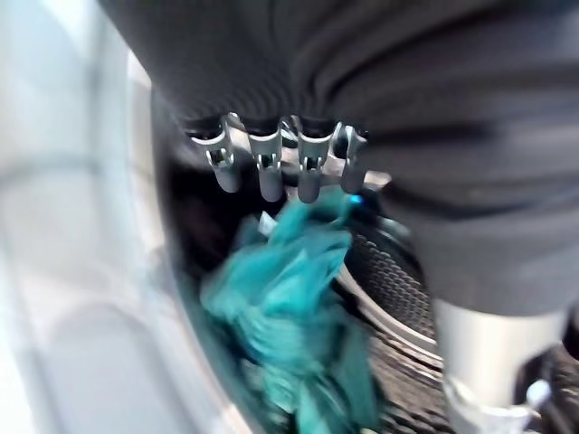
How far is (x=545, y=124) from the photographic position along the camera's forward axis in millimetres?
41

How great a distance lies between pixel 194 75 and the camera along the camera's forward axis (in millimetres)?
62

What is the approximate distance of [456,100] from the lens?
45mm

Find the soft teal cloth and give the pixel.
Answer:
[289, 316]

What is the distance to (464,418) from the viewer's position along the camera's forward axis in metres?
0.076

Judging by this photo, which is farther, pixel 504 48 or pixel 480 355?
pixel 480 355

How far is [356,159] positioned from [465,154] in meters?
0.024

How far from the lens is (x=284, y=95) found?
67 mm

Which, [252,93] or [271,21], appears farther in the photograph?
[252,93]

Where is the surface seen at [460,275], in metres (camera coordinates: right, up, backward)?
(0.036, -0.009, -0.061)

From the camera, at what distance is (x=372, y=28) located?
0.042 meters

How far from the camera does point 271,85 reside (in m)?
0.064

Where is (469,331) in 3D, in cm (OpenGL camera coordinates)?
(4.1, -2.2, -6.6)

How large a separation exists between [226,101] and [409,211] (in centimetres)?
5.3

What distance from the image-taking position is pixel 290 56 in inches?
2.09
